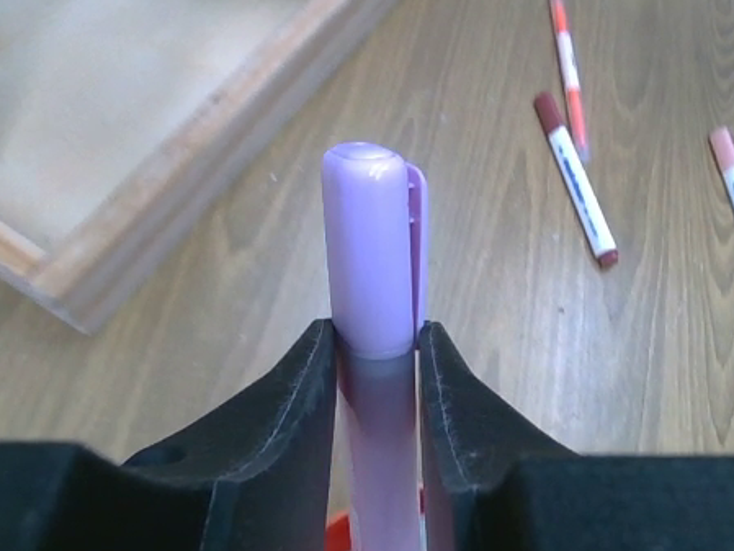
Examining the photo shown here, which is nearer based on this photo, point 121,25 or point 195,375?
point 195,375

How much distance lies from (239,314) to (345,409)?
204 mm

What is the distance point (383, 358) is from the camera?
13.4cm

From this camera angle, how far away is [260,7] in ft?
1.374

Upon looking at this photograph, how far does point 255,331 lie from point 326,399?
0.227 m

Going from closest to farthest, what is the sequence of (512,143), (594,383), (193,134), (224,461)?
(224,461) → (193,134) → (594,383) → (512,143)

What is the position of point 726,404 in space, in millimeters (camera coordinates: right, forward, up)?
(198, 342, -71)

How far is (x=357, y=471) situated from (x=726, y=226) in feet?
1.116

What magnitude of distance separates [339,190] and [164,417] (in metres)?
0.230

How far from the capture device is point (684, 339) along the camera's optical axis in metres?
0.355

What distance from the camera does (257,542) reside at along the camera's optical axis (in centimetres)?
6.6

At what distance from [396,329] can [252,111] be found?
243mm

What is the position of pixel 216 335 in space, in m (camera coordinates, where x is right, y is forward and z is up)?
(-0.076, 0.333, -0.031)

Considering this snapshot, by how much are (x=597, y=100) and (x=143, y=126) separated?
290mm

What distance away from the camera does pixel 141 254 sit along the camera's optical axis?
0.324m

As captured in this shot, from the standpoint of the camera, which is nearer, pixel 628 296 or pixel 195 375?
pixel 195 375

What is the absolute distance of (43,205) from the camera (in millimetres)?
348

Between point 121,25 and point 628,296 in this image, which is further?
point 121,25

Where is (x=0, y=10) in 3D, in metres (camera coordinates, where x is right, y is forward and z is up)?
(-0.223, 0.396, 0.162)

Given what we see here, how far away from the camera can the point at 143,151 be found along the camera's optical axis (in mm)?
367

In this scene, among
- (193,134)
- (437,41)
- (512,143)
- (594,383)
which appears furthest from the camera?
(437,41)

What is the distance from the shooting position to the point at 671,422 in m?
0.335

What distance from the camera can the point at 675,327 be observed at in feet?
1.173
